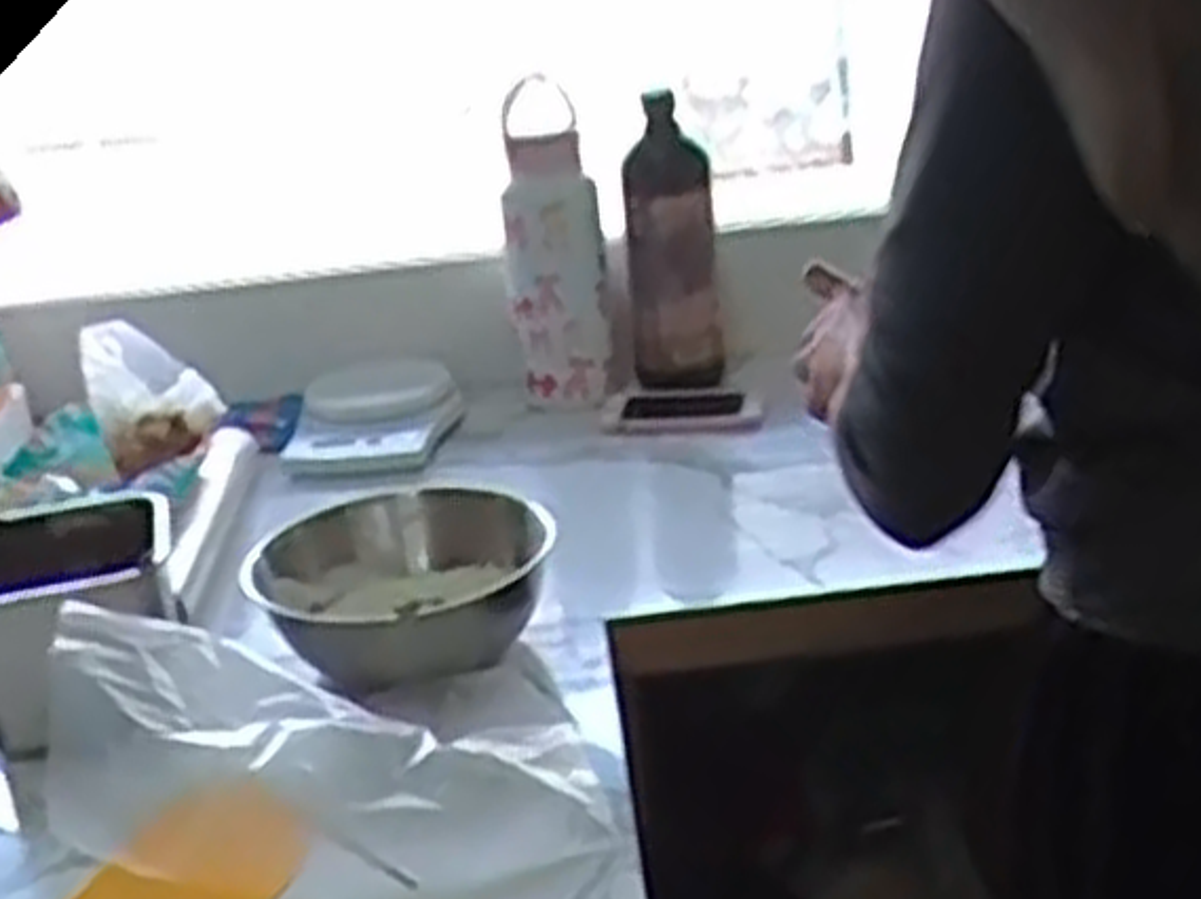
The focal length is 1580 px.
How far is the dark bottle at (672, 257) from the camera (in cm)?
134.7
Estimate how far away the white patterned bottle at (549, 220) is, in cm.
133.2
